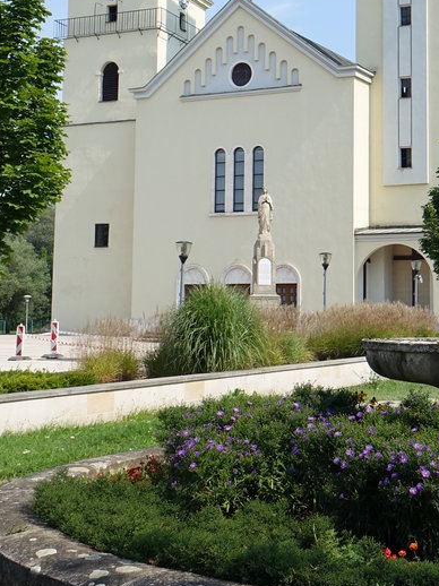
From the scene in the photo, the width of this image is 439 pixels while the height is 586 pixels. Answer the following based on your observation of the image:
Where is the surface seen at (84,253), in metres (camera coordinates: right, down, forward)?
(-6.50, -1.98, 46.31)

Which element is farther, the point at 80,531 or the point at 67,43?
the point at 67,43

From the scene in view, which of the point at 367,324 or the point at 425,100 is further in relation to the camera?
the point at 425,100

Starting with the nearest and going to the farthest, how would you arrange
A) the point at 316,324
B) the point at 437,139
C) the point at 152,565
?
the point at 152,565, the point at 316,324, the point at 437,139

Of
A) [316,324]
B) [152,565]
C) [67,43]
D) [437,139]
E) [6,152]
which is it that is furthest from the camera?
[67,43]

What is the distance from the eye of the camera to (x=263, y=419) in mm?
6301

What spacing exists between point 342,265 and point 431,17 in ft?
35.6

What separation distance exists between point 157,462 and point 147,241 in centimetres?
3622

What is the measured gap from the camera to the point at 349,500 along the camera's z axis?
5019mm

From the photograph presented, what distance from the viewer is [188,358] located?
1540 cm

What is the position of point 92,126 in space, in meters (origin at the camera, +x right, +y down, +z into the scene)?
(-6.27, -8.32, 46.44)

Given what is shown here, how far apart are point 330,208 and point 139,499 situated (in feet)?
107

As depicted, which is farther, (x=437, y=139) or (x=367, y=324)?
(x=437, y=139)

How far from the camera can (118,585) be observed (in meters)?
3.94

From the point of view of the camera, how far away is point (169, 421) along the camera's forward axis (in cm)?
648

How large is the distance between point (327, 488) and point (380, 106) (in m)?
34.6

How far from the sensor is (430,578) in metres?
3.91

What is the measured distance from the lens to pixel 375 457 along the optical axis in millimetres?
4861

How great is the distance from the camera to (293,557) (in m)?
4.13

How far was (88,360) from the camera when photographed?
15.8 m

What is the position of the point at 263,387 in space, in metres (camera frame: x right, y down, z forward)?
(0.72, 1.50, 15.19)

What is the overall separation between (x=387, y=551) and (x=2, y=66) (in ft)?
39.1

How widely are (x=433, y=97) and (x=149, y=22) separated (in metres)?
16.9
